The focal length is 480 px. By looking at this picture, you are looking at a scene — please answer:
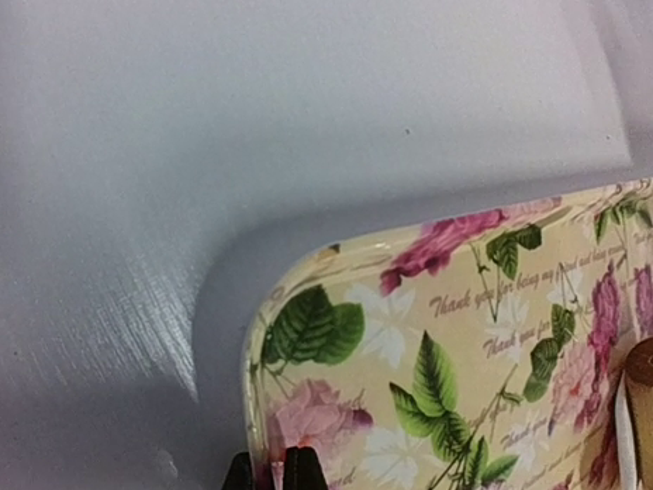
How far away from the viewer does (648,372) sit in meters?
0.176

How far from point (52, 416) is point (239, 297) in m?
0.045

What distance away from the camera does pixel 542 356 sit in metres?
0.150

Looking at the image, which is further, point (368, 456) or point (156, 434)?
point (368, 456)

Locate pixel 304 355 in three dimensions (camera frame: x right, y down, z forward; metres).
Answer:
(-0.004, 0.024, 0.102)

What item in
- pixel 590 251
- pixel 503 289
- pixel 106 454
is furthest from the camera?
pixel 590 251

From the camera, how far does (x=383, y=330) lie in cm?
11.3

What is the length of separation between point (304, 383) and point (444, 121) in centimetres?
7.7

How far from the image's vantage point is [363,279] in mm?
109

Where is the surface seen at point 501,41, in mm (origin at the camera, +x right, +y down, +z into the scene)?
(59, -66, 142)

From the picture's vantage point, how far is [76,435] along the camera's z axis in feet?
0.258

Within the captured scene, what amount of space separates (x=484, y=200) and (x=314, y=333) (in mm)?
66

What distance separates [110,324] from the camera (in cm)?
8.2

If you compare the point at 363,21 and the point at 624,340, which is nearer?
the point at 363,21

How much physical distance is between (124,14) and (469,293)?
0.109 metres

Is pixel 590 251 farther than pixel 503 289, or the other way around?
pixel 590 251

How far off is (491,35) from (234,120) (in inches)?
3.74

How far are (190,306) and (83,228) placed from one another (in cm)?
2.6

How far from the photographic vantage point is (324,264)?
100mm

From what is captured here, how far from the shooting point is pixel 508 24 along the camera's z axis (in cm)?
14.5

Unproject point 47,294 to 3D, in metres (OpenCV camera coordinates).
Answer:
(-0.050, 0.009, 0.076)

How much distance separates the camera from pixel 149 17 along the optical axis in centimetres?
8.4

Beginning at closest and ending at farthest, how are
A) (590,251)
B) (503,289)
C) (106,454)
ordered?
1. (106,454)
2. (503,289)
3. (590,251)
